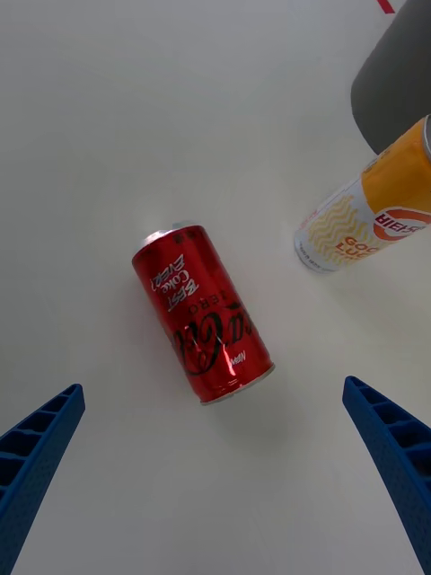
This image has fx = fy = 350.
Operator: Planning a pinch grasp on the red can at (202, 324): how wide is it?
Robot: I'd estimate 0.049 m.
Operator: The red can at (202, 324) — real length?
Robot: It measures roughly 0.102 m.
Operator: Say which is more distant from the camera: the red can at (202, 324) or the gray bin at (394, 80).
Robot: Farther: the gray bin
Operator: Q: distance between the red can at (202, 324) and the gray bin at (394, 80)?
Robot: Straight line: 0.286 m.
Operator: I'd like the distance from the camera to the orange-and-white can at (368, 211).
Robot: The depth is 0.211 m.
